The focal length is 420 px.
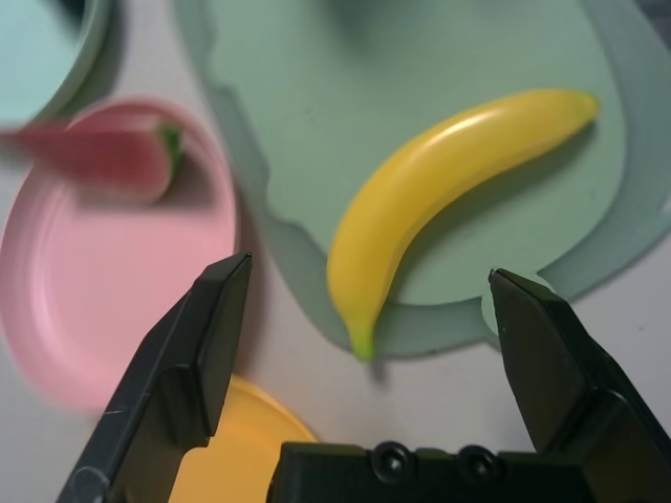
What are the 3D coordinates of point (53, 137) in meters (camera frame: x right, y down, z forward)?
(-0.168, -0.070, 0.245)

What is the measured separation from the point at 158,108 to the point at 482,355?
253 mm

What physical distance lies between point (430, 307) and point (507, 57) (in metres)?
0.141

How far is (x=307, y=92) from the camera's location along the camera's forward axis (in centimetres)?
26.2

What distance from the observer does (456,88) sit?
0.229 metres

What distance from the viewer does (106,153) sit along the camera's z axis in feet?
0.816

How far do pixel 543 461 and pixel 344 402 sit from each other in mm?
187

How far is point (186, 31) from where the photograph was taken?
302mm

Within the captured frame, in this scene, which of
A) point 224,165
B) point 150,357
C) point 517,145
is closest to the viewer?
point 150,357

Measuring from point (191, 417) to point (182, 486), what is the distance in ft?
0.739

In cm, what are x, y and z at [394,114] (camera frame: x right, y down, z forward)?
(3.5, -8.1, 24.1)

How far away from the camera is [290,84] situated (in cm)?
26.7

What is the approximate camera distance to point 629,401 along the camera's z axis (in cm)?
7.2

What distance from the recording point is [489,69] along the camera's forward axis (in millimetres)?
224

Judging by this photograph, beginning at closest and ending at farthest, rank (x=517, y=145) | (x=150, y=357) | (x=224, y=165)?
(x=150, y=357) → (x=517, y=145) → (x=224, y=165)

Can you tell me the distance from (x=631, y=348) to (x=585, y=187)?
0.258 ft

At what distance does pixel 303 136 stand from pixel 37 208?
0.214 metres

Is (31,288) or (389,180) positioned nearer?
(389,180)

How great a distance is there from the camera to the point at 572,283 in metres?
0.199

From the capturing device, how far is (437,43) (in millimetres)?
235

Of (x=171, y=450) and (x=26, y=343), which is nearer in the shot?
(x=171, y=450)

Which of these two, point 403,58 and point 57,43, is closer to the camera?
point 403,58

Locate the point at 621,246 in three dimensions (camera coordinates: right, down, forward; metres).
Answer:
(0.135, -0.003, 0.193)
